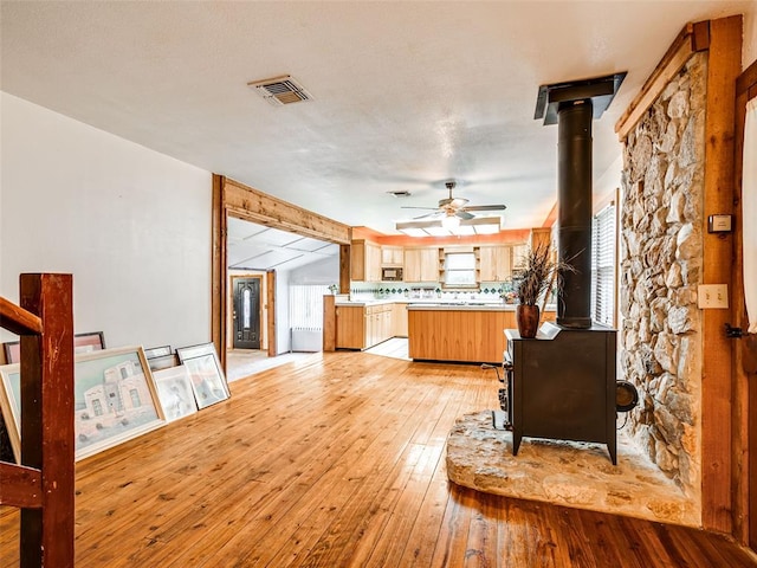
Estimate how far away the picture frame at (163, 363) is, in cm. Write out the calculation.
Endpoints: (149, 366), (177, 359)
True span ≈ 27.8 cm
Span in the image = √((177 − 149)² + (366 − 359)²) = 29 px
Focal length ≈ 390 px
Distance = focal length × true span / span in the image = 390 × 27.8 / 29 = 373.9 cm
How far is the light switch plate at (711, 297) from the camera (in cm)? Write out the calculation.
Endpoints: (697, 296), (728, 296)
True span ≈ 14.9 cm
Span in the image = 728 − 697 = 31 px
Distance = focal length × true span / span in the image = 390 × 14.9 / 31 = 187.5 cm
